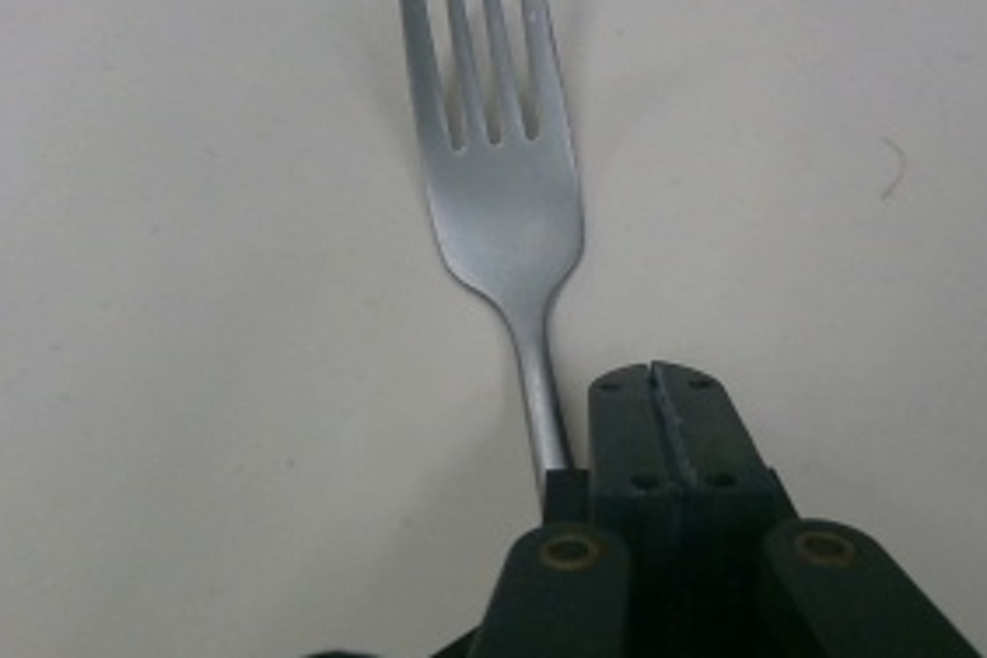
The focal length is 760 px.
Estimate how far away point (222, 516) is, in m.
0.109
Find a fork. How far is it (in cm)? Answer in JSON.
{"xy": [495, 180], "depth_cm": 12.2}
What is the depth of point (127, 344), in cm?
11.3
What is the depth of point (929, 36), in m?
0.136
